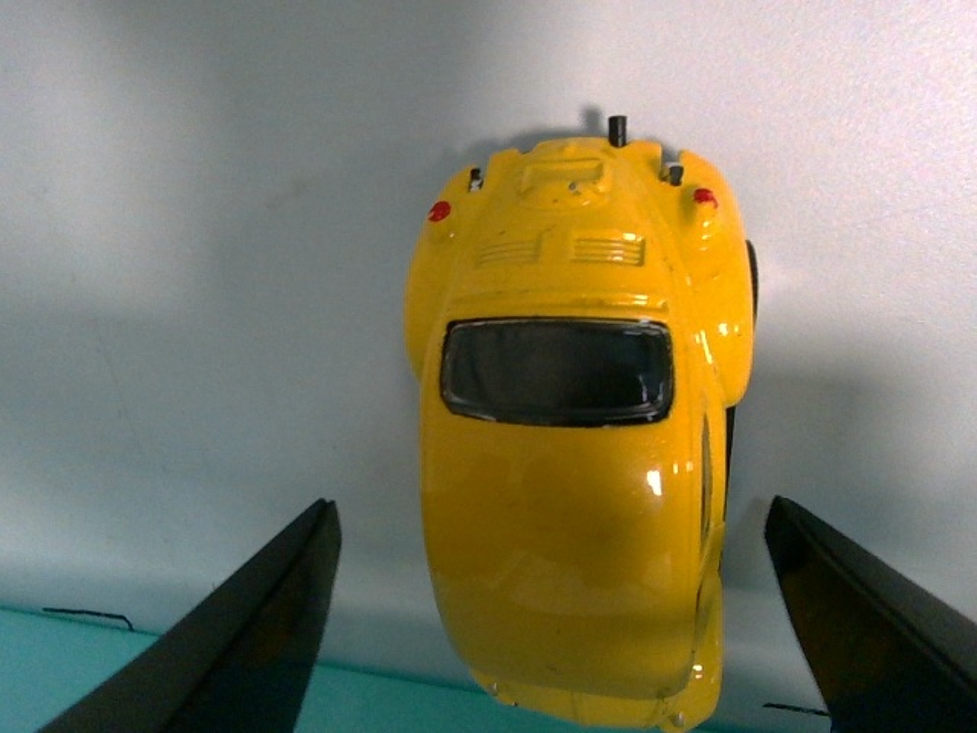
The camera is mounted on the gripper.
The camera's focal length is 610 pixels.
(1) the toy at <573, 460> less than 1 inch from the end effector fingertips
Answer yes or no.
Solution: no
